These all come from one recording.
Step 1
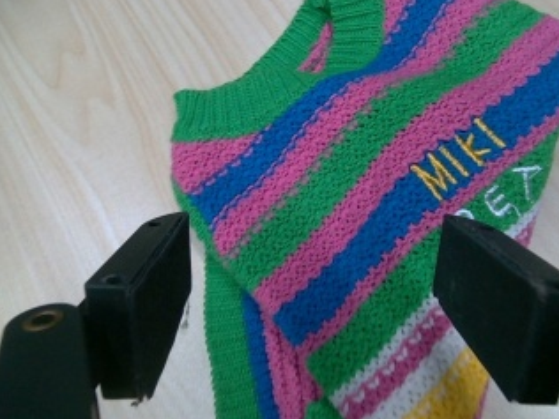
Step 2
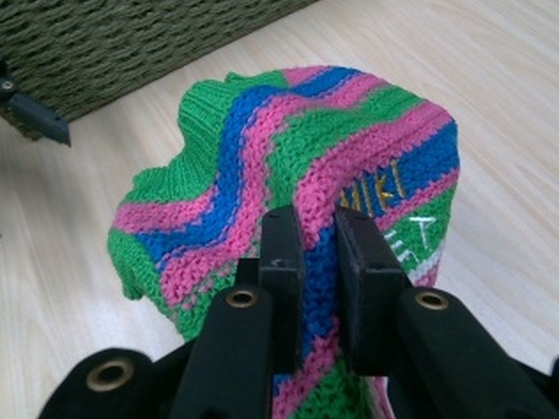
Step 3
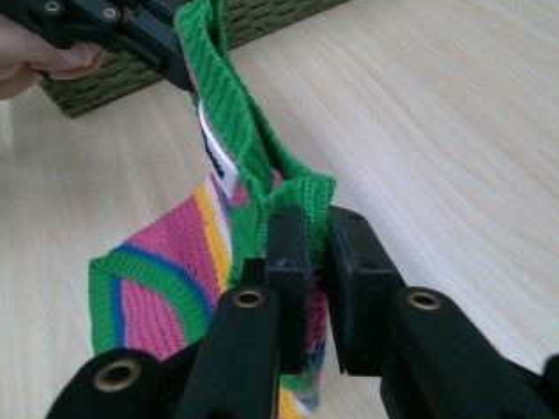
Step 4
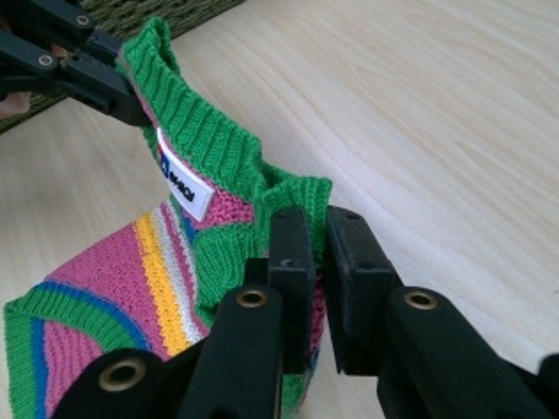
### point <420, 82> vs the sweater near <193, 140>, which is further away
point <420, 82>

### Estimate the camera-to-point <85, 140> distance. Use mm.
approx. 312 mm

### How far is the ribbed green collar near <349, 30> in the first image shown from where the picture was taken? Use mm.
approx. 171 mm

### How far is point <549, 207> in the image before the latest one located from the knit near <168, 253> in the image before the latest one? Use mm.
approx. 261 mm

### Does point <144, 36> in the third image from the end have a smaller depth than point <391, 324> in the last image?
no

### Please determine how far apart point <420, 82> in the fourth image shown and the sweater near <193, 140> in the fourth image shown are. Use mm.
approx. 213 mm

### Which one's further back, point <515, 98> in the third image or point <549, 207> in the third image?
point <515, 98> in the third image

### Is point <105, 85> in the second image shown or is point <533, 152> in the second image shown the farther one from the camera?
point <105, 85> in the second image shown

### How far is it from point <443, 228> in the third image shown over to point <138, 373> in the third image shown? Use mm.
approx. 243 mm

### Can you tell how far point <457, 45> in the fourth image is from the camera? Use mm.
approx. 298 mm

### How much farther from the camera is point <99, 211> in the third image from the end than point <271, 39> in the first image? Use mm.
112 mm

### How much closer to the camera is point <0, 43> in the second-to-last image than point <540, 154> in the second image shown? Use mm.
84 mm

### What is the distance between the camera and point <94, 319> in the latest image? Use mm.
approx. 224 mm

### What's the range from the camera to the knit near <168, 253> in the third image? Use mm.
approx. 271 mm

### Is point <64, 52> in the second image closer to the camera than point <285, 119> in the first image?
no

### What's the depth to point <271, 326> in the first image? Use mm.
approx. 153 mm

